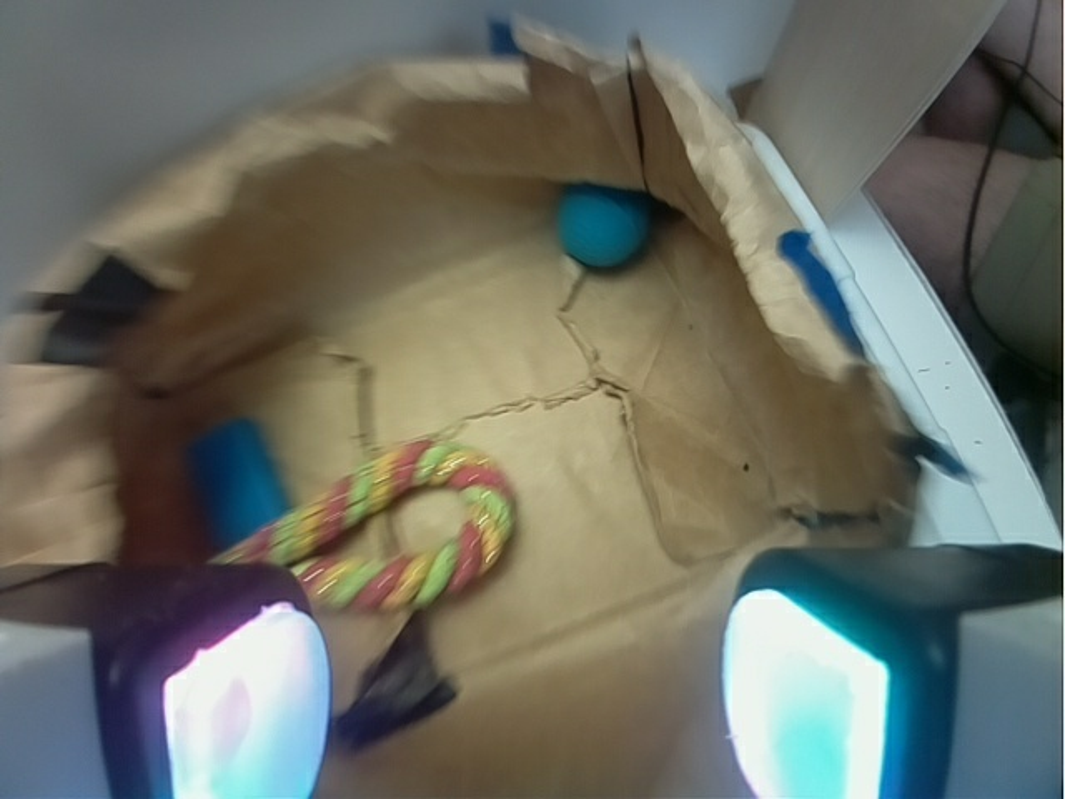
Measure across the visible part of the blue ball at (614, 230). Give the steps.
Physical size ~ 4.0 cm
Opposite edges: (557, 220), (649, 236)
Size in the image = sqrt((649 - 557)**2 + (236 - 220)**2) = 93 px
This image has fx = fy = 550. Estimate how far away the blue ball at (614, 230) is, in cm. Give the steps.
Distance from the camera = focal length * physical size / size in the image = 550 * 4.0 / 93 = 23.7 cm
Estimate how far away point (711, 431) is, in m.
0.233
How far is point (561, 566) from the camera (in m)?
0.219
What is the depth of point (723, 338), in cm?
24.1
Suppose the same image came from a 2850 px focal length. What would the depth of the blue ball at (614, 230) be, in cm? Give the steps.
Distance from the camera = focal length * physical size / size in the image = 2850 * 4.0 / 93 = 122.6 cm
